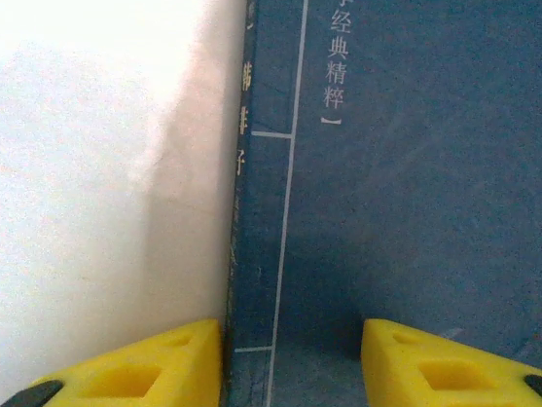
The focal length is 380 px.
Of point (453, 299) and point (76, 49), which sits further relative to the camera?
point (453, 299)

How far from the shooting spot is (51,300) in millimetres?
76

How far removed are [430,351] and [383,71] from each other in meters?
0.06

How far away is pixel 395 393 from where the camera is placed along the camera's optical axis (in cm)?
6.7

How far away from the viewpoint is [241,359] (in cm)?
8.5

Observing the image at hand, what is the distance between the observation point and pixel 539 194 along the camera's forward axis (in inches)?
3.62

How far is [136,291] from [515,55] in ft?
0.33

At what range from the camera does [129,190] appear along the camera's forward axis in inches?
3.07

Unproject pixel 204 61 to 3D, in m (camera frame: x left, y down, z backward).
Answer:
(0.014, -0.029, -0.078)

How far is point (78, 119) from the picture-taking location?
0.07 metres

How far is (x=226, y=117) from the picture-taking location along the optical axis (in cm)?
8.3

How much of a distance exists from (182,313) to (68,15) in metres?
0.06

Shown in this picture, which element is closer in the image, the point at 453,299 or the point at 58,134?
the point at 58,134

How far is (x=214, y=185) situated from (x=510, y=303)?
0.08 m

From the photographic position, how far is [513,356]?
9.7 centimetres

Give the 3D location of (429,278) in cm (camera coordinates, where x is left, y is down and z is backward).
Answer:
(-3.8, 1.8, -9.0)

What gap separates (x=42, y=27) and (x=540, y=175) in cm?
11.1

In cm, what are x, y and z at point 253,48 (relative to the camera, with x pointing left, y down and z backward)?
(0.3, -3.0, -7.4)

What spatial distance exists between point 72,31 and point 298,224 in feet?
0.18

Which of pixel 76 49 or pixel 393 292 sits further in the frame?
pixel 393 292

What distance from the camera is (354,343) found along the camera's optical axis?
89mm
